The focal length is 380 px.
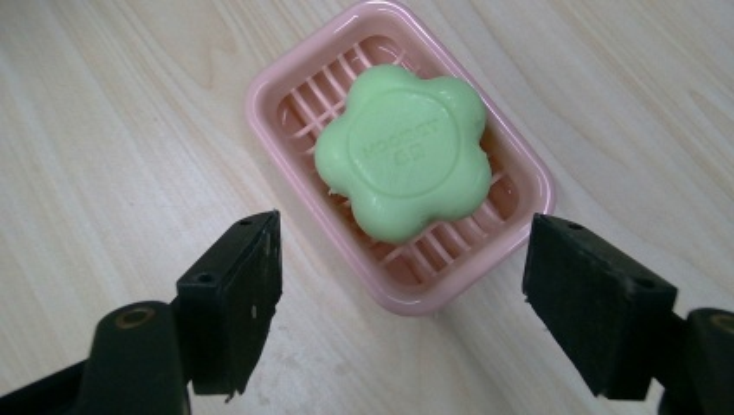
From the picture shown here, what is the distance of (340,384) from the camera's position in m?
0.169

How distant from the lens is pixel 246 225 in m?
0.086

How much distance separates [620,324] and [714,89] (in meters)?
0.175

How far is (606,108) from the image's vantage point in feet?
0.577

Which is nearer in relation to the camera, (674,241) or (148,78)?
(674,241)

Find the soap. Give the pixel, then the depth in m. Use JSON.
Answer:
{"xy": [404, 154], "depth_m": 0.128}

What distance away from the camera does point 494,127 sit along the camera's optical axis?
0.150 metres

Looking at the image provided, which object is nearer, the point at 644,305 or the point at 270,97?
the point at 644,305

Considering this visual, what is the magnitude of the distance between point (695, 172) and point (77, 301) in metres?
0.299

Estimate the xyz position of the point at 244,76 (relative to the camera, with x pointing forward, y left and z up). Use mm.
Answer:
(195, 63, 68)

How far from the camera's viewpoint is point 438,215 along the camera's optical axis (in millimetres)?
130

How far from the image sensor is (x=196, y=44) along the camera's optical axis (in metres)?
0.200

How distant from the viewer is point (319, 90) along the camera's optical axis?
0.559 feet

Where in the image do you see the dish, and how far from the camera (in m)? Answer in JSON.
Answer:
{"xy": [286, 83], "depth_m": 0.162}

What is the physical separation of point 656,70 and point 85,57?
29.4cm

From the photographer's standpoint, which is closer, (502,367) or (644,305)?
(644,305)

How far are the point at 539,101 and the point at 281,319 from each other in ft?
0.526

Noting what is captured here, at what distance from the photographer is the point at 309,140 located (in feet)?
0.554

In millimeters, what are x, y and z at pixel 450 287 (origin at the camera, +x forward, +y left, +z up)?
(140, -32, -30)
